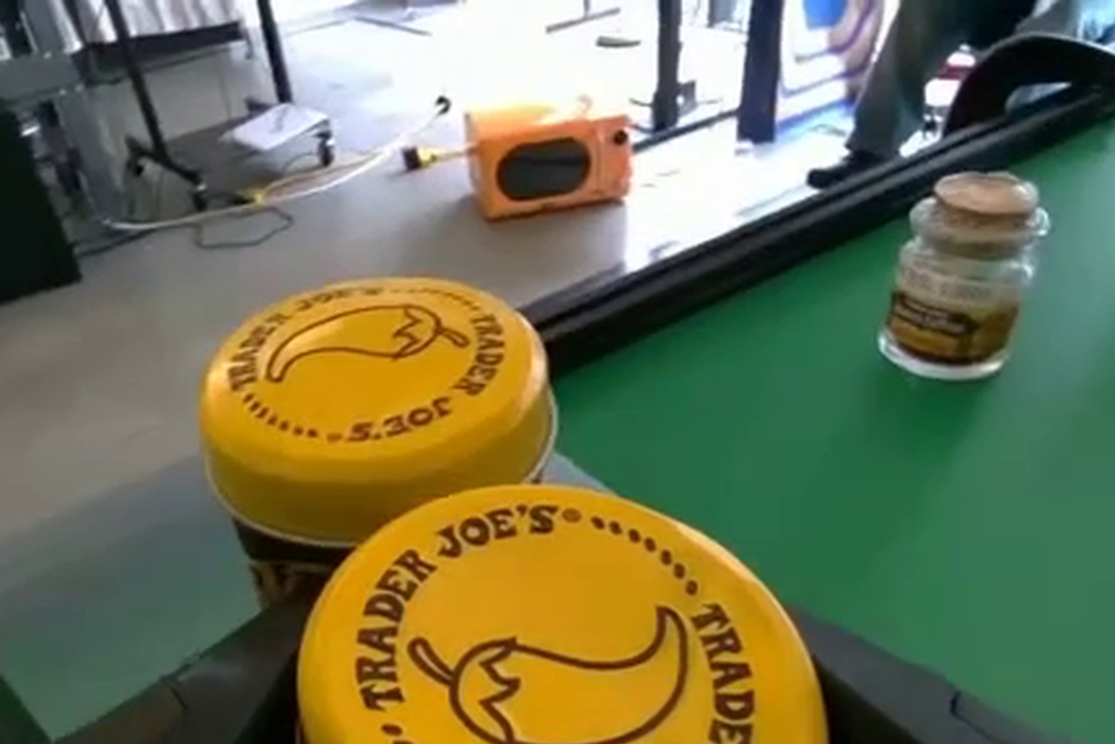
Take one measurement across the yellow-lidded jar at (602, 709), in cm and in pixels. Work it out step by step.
True size ≈ 4.6 cm
Opposite edges: (299, 709), (823, 709)
Size in the image = 823 − 299 = 524 px
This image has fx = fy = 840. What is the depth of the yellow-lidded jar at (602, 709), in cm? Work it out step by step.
Distance = focal length × true size ÷ size in the image = 840 × 4.6 ÷ 524 = 7.4 cm
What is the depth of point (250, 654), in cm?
8.1
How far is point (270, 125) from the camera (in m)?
2.843
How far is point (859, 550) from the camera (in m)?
0.232
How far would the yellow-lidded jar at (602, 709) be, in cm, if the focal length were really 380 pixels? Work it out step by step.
Distance = focal length × true size ÷ size in the image = 380 × 4.6 ÷ 524 = 3.3 cm
